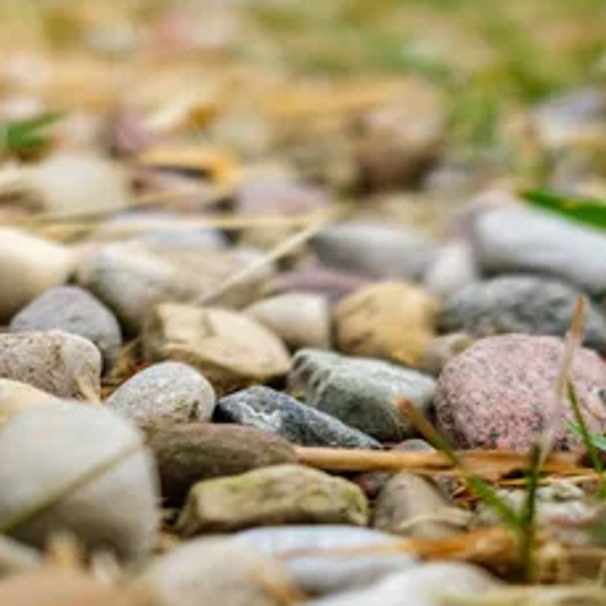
How far away does the speckled stone seen at (522,395) sit from the point where this was shot in inches? A rough figure will do.

19 inches

Is the flat stone seen at (363,392) nearer the camera than the surface at (25,522), or is it the reverse?

the surface at (25,522)

Tell me how far into the scene the surface at (175,445) sits, measured from the camera. Measure in inches. A rough figure will do.

17 inches

The surface at (218,525) is how far from the camera in inches? A rough figure will do.

17 inches

Estimate depth: the surface at (488,374). Measure in inches. A rough figure will do.

19 inches

Estimate the distance that separates the flat stone seen at (363,392) and the surface at (218,525). Measure in inches. A rough figure will do.

3 inches

